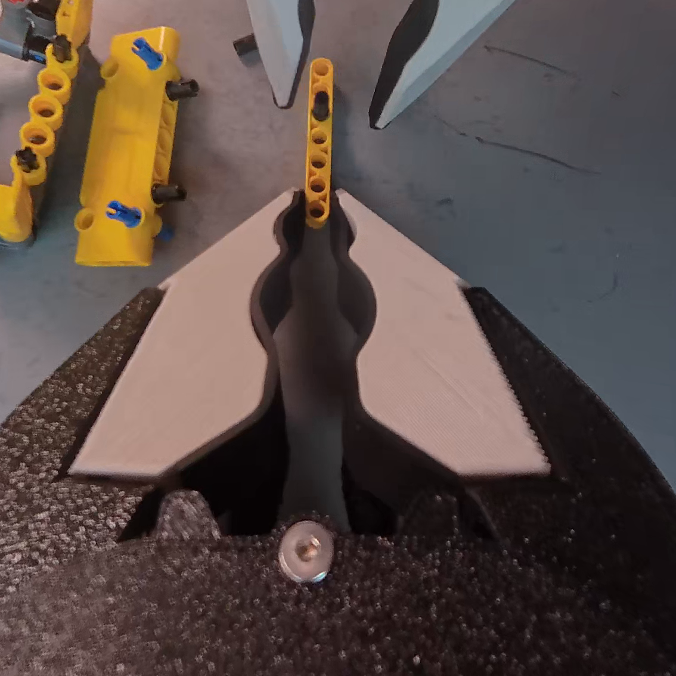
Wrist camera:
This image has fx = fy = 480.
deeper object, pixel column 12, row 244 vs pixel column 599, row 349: Pixel column 599, row 349
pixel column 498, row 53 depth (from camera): 0.161 m
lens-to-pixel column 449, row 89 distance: 0.158 m
